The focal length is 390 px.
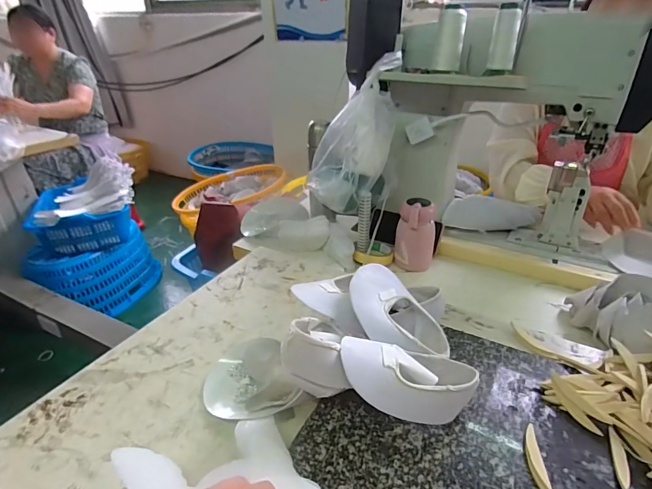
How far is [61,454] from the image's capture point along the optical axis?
1.484 ft

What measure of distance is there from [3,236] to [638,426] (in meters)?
2.868

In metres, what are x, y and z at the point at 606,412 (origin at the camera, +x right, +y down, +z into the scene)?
(0.325, 0.194, 0.441)

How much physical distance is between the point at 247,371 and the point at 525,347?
400 mm

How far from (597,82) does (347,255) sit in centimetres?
55.0

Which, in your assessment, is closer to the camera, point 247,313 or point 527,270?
point 247,313

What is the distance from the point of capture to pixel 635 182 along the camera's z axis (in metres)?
1.046

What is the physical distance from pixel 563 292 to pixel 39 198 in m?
2.643

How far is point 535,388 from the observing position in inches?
19.20

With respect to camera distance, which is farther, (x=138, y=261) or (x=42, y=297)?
(x=138, y=261)

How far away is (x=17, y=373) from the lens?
1854 mm

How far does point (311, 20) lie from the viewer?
85.45 inches

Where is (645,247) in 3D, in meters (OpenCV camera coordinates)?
(0.652, 0.007, 0.785)

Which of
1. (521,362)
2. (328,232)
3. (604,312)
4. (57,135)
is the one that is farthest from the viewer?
(57,135)

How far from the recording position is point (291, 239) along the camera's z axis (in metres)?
0.884

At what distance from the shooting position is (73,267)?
202.7cm

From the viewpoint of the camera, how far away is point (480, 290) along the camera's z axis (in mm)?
764

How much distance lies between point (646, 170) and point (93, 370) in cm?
135.2

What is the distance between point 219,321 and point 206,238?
0.535m

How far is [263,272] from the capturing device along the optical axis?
0.776 meters

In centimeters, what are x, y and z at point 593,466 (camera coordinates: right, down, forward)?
(28.1, 23.4, 39.9)

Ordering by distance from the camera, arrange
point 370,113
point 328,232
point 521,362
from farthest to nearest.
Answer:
point 328,232 → point 370,113 → point 521,362

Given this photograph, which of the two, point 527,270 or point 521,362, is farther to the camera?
point 527,270
